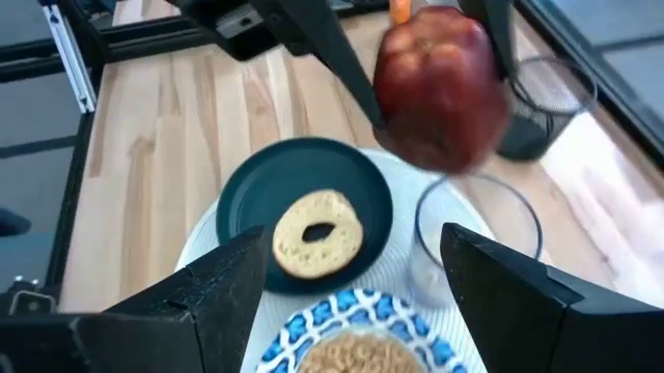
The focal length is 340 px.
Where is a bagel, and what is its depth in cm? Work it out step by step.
Pixel: (309, 259)
Edge pixels: (274, 256), (355, 215)
Size in the image = √((355 − 274)² + (256 − 215)²) = 91 px
True size ≈ 9.9 cm
Distance from the camera = focal length × true size / size in the image = 340 × 9.9 / 91 = 37.0 cm
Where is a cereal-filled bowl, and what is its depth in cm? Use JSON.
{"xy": [360, 332], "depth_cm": 33.1}
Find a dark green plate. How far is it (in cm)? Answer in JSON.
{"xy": [305, 165], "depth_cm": 42.4}
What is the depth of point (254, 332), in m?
0.343
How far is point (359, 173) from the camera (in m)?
0.409
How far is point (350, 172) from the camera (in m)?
0.413
